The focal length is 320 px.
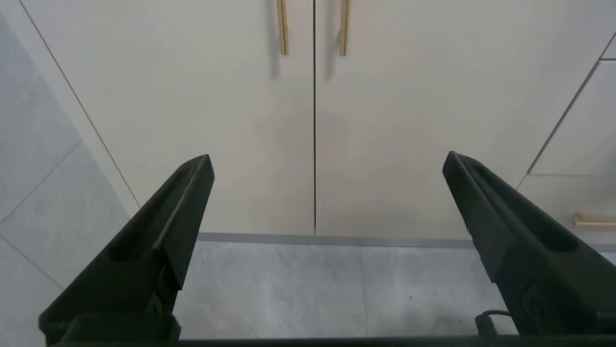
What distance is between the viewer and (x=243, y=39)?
1.417 feet

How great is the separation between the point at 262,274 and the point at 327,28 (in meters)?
0.583

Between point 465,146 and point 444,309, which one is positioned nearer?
point 465,146

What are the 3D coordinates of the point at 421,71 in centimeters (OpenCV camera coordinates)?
(16.8, -15.1, 45.4)

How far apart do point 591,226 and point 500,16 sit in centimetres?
52.2

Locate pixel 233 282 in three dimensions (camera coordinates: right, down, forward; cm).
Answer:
(-17.5, 26.0, 75.8)

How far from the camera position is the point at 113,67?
18.48 inches

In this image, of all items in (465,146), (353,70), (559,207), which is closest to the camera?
(353,70)

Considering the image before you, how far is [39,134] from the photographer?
487 millimetres

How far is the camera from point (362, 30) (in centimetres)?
41.9

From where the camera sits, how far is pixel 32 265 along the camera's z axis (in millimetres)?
488

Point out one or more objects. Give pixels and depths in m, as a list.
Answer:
- double cabinet doors (316, 106): 0.501 m

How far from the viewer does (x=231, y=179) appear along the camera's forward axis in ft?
2.039

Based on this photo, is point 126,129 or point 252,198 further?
point 252,198

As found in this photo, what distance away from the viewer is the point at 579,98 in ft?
1.544

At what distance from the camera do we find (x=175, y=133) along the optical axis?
548mm

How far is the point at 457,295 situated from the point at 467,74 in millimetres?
524

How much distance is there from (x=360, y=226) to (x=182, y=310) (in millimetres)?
449
